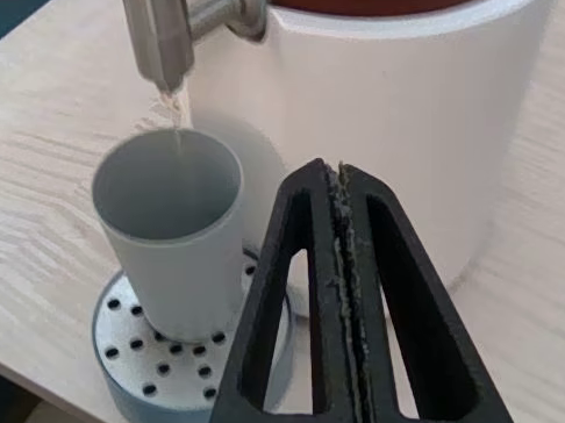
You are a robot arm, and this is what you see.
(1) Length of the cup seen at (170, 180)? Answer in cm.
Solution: Looks like 11.9 centimeters.
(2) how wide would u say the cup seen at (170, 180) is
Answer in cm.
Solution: The cup seen at (170, 180): about 6.5 centimeters.
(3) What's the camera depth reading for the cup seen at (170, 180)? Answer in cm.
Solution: The depth is 40.4 centimeters.
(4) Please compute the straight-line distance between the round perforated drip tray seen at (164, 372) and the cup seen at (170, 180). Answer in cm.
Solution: Roughly 11.0 centimeters.
